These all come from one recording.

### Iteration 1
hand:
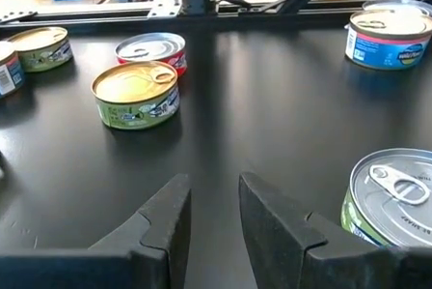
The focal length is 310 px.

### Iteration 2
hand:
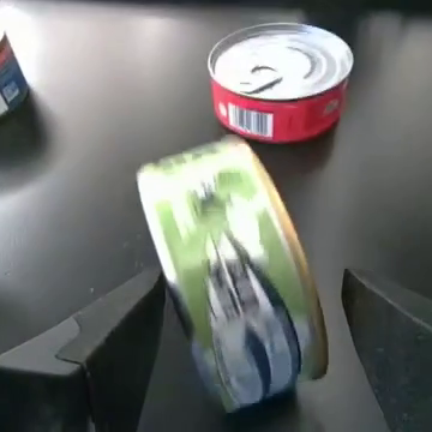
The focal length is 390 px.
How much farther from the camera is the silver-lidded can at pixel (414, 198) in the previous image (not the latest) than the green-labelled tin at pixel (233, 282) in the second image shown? 3.2 inches
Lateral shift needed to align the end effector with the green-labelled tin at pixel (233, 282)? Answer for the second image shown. 0.3 inches left
